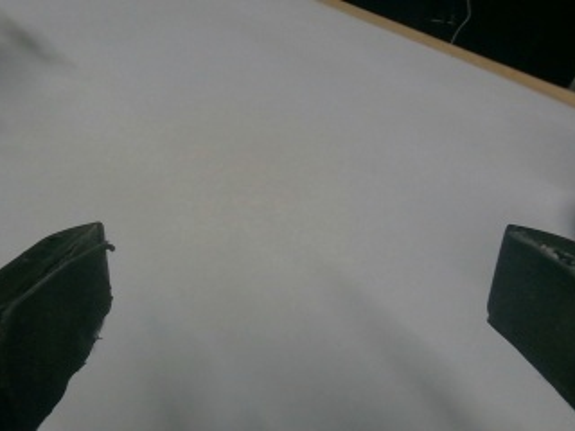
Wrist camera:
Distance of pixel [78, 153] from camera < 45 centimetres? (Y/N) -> Y.
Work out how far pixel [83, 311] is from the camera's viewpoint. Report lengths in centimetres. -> About 7.2 centimetres.
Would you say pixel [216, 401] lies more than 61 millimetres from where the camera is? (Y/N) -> Y.
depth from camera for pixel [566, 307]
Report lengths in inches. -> About 2.9 inches.
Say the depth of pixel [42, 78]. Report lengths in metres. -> About 0.296 metres.
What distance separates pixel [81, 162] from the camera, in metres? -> About 0.233 metres.
